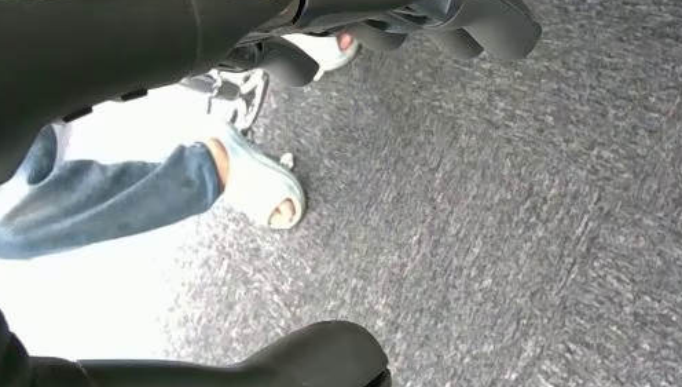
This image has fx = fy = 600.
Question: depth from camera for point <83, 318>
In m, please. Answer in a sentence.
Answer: It's about 1.780 m away.

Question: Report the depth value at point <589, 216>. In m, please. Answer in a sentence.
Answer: Its depth is about 0.626 m.

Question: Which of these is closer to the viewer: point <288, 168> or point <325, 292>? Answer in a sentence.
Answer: Point <325, 292> is nearer the lens.

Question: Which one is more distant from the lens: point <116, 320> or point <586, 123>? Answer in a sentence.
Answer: Point <116, 320> lies farther out.

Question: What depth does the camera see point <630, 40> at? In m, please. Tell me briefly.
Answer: Maybe 0.646 m.

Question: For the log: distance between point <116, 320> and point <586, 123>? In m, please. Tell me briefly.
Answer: 1.332 m

